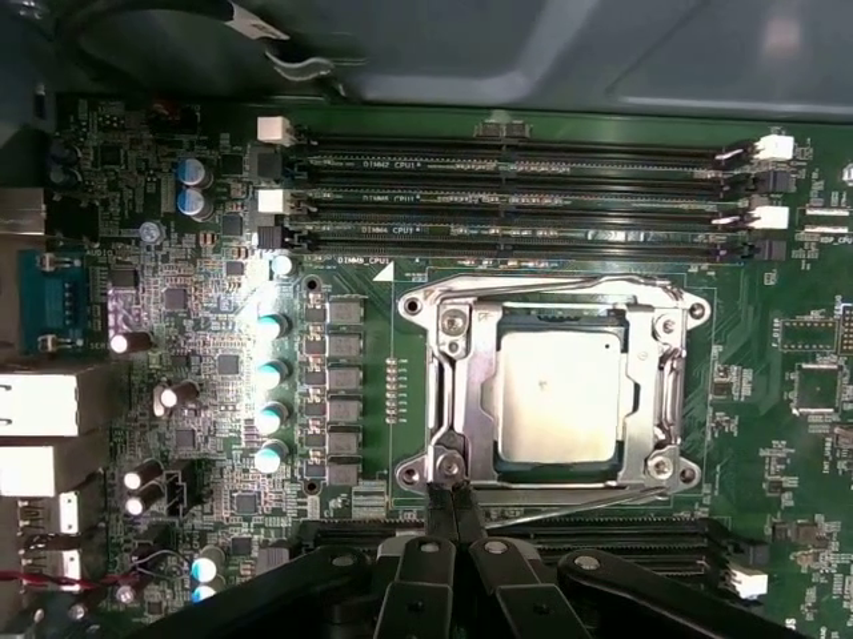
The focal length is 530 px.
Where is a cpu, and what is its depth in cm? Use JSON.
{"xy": [559, 400], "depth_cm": 17.0}
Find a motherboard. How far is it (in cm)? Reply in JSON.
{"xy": [345, 214], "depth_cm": 16.8}
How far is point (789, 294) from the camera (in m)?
0.179
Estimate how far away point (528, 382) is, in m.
0.170
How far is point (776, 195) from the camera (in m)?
0.175
